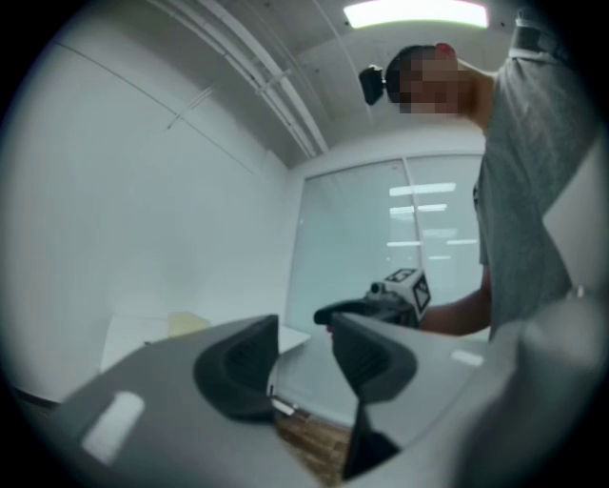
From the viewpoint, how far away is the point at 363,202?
3.985ft

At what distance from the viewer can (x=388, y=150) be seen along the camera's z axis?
122.5 cm

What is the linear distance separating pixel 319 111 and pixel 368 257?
2036mm

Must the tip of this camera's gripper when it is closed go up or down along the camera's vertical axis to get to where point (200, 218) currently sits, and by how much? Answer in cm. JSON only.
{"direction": "up", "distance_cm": 23.8}

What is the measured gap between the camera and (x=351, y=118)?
5.429ft

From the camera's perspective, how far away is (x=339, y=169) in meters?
1.435

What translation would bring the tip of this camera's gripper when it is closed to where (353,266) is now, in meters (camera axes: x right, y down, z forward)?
(0.368, 0.124, 0.988)

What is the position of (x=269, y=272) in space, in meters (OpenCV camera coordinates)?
(-0.384, 0.297, 1.472)

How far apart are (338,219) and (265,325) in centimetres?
126.7

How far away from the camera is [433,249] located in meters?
0.837

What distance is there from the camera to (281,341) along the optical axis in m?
0.826

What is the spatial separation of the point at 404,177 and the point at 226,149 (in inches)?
64.01

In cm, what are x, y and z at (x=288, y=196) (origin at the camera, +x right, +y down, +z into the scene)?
(-21.1, -57.8, 169.4)

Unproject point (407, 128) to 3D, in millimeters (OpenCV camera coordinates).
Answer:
(1183, -1351, 1183)

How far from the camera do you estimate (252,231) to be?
1.316 metres

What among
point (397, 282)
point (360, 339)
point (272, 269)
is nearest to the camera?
point (360, 339)

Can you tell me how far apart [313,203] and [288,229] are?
382 millimetres

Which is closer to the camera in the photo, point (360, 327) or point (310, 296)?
point (360, 327)

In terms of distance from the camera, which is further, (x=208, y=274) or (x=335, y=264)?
(x=335, y=264)

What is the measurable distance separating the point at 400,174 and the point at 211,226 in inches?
65.71

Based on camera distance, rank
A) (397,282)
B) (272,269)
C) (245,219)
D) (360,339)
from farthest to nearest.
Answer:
(272,269)
(245,219)
(397,282)
(360,339)

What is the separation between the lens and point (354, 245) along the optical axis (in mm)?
1144

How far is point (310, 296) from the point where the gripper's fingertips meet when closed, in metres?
1.156

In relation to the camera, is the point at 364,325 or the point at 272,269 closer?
the point at 364,325

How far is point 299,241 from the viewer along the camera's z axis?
1.428 meters

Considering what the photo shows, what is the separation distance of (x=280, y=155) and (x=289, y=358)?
2336 mm

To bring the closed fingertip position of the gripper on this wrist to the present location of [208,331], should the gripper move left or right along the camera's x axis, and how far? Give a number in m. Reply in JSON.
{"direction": "left", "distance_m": 0.069}
